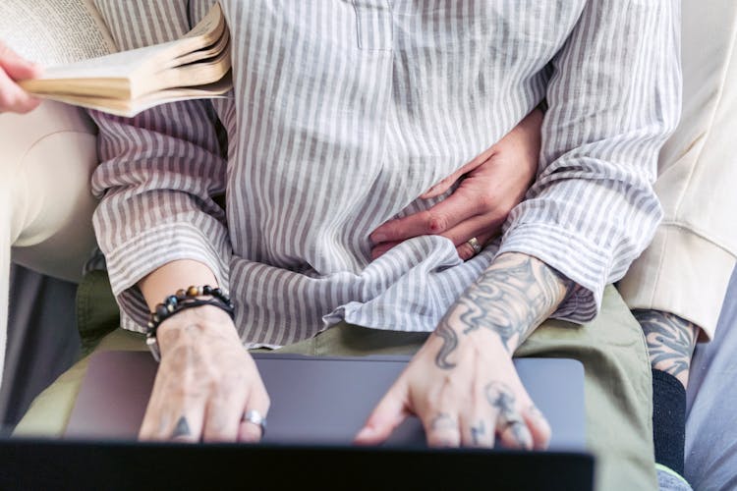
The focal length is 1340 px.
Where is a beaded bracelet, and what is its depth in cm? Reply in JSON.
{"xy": [181, 305], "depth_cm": 97.1}
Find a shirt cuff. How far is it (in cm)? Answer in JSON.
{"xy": [156, 257], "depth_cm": 101.3}
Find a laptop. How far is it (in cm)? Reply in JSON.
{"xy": [313, 398], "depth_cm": 91.7}
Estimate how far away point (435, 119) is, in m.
1.05
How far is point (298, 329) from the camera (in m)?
1.06
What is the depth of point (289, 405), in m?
0.91
